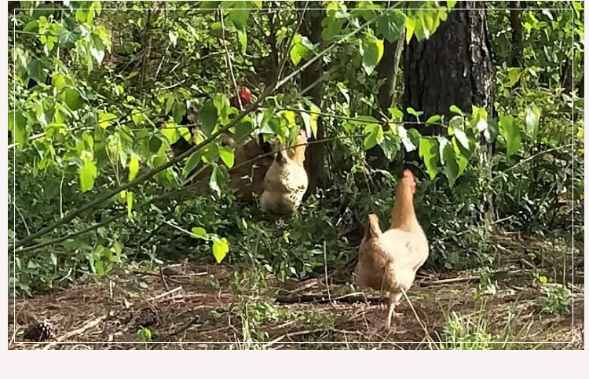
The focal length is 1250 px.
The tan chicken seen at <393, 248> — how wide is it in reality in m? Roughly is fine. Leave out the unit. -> 0.2
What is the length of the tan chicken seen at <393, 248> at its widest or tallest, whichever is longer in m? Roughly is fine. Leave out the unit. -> 0.4
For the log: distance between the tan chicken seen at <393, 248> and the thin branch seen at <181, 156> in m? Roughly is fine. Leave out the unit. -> 0.6
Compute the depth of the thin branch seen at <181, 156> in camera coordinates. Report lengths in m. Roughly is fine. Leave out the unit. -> 3.3
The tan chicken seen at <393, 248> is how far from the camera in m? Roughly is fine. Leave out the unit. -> 3.4
